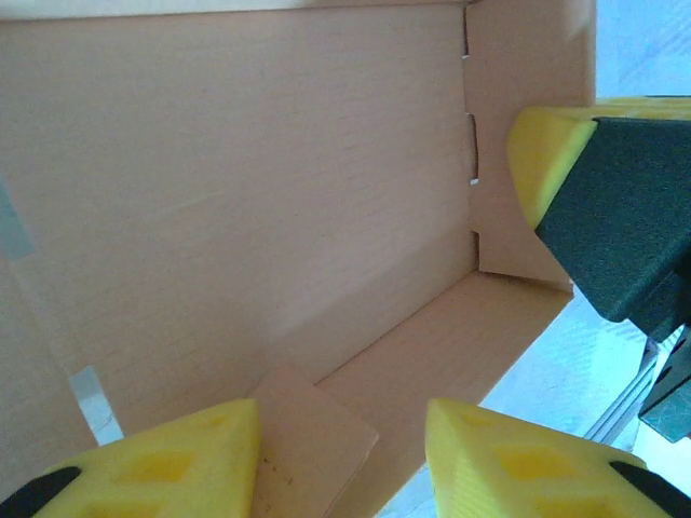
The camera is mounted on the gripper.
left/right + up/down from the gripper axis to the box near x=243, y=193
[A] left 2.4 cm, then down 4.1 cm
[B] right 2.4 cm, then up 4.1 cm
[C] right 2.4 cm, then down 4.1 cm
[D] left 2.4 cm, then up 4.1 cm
[D] left 2.4 cm, then up 4.1 cm
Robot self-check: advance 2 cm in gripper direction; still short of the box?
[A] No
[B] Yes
[B] Yes
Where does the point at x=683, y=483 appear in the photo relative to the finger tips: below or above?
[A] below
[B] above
[A] below
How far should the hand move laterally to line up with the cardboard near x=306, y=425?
Left 0.9 cm
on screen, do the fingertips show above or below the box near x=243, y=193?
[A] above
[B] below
[B] below
